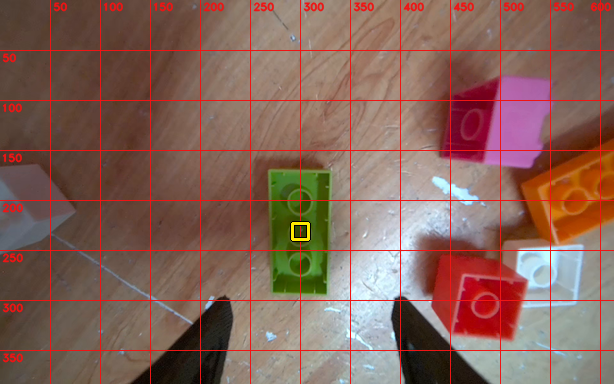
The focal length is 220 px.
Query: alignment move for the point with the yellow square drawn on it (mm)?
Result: left: 5 mm, up: 17 mm
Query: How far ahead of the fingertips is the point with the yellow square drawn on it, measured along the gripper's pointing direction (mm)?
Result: 29 mm
